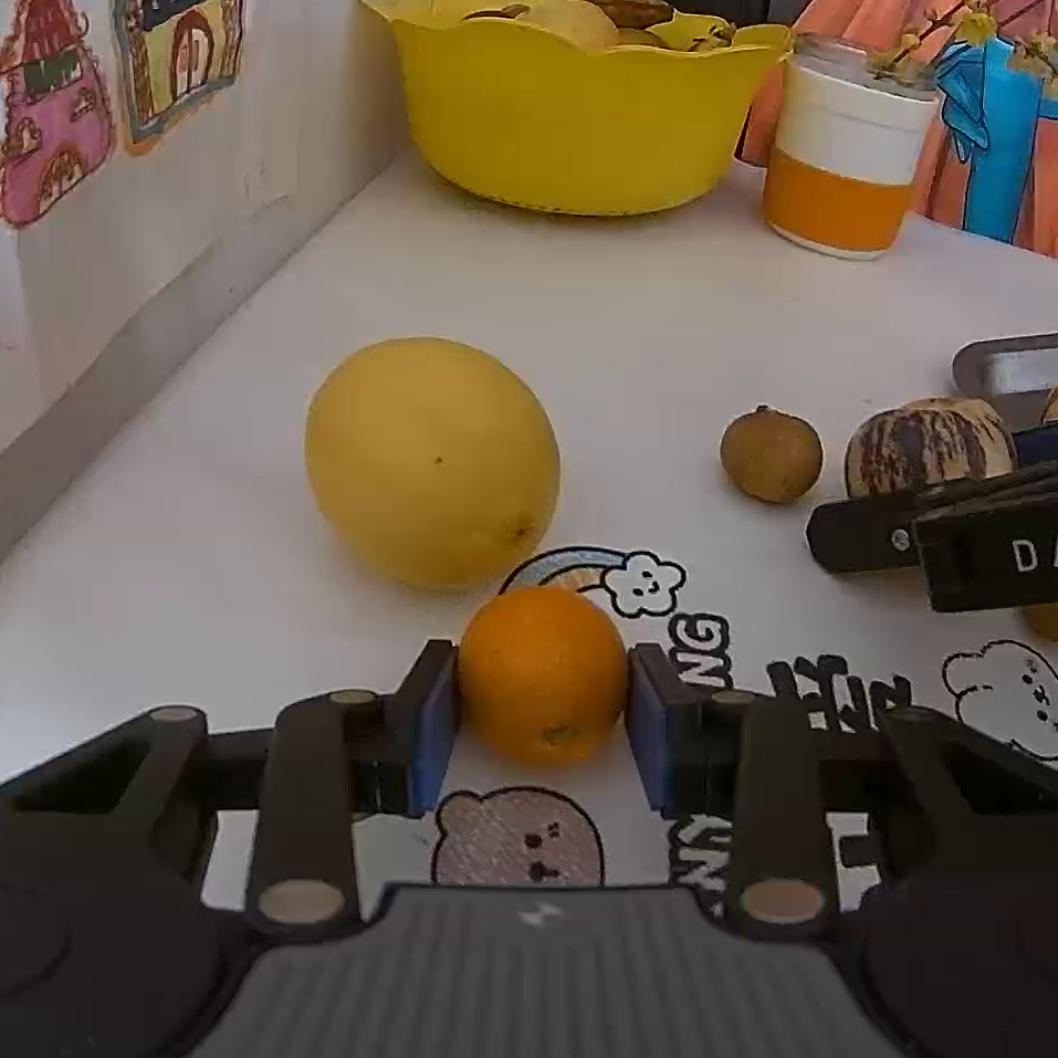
Query: open gripper how much for the big yellow citrus (inches)? Just the number.
Result: 2.0
Query: The big yellow citrus or the small orange: which one is farther away from the camera?
Result: big yellow citrus
